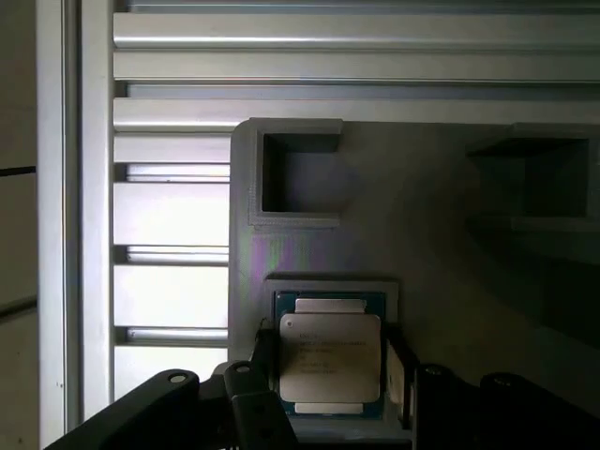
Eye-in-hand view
Query: From the camera, how far is the cpu at (331,361) in meters?
Result: 0.154 metres
Query: From the camera, how far is the grey tray at (309,254) in meters?
Result: 0.169 metres
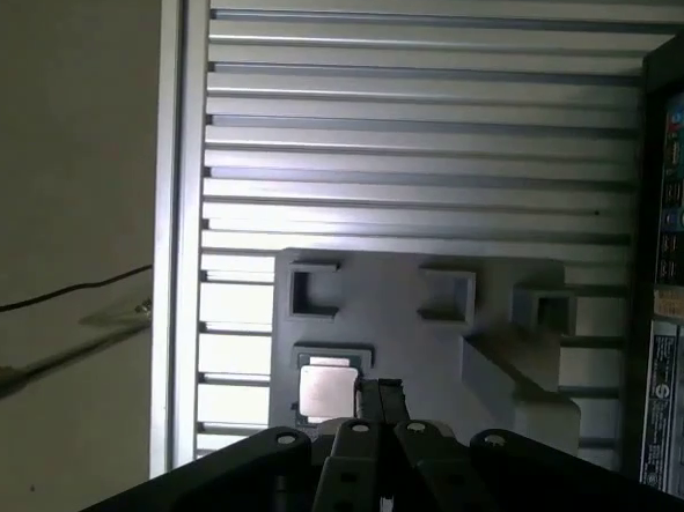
Query: From the camera, how far is the case wall at (679,275) in meters?
Result: 0.301 metres
Query: From the camera, how far is the surface at (74,430) in meters?
Result: 1.191 metres
